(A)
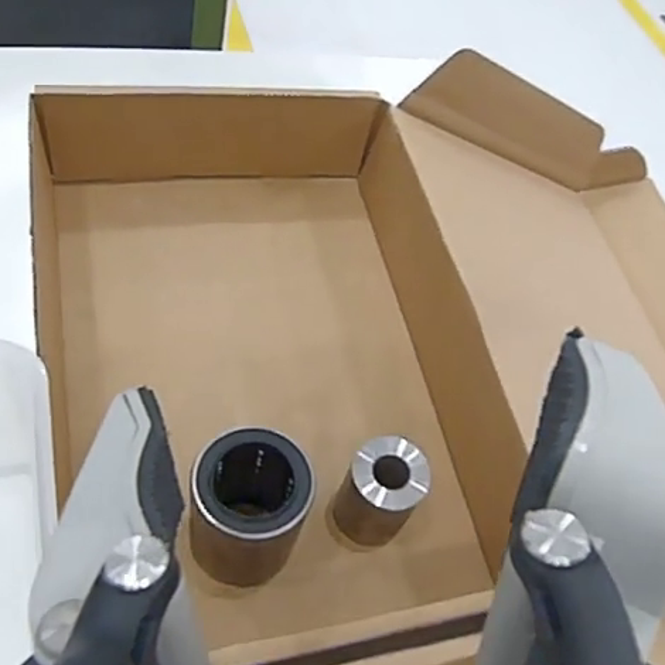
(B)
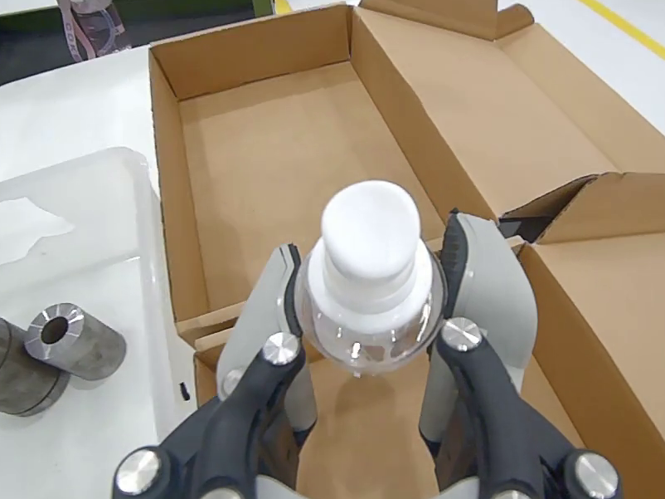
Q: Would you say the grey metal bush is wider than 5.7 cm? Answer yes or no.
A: No.
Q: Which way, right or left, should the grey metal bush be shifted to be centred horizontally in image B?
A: right
